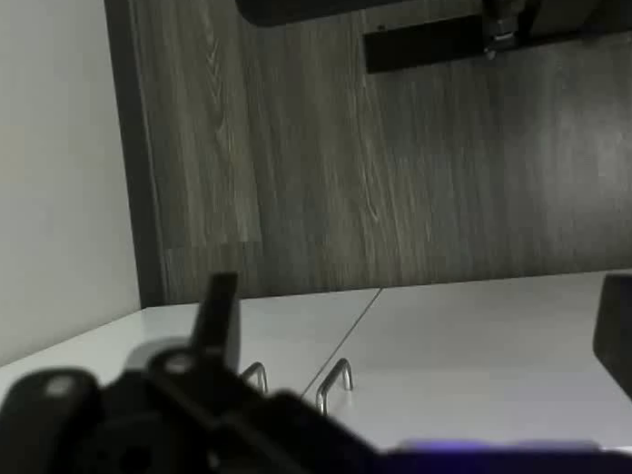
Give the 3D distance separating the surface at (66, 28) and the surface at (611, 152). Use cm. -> 109.5 centimetres
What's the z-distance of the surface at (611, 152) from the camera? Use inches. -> 50.8 inches
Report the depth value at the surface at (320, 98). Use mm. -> 1413 millimetres
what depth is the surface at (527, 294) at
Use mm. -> 1049 millimetres
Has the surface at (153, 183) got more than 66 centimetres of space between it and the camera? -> yes
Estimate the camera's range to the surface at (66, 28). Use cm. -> 131.4 centimetres
